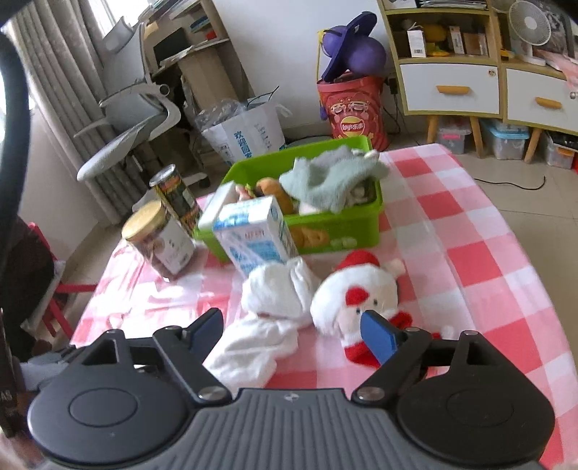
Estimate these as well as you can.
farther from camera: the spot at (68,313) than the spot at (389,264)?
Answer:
Yes.
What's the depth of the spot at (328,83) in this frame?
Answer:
913 mm.
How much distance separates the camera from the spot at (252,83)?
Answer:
1244 mm.
